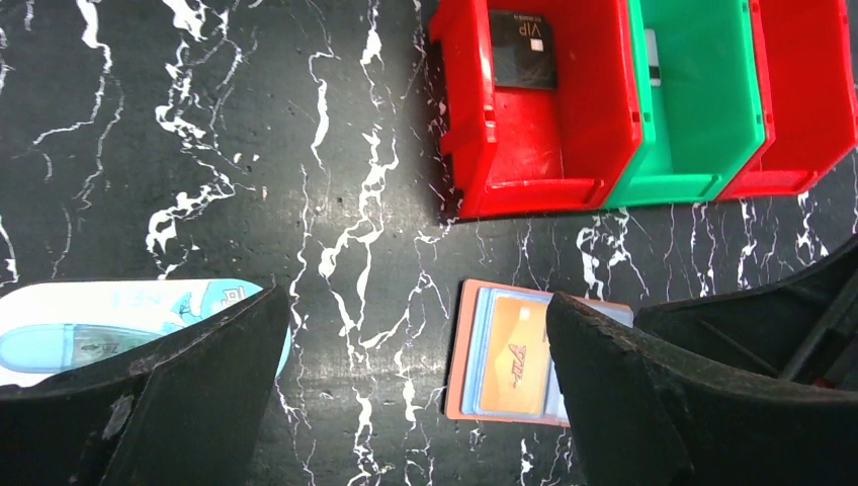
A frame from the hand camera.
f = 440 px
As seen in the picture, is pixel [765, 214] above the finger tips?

yes

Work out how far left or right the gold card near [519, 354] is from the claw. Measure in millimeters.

78 millimeters right

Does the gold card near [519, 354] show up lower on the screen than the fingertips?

yes

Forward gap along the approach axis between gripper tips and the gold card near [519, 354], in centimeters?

7 centimeters

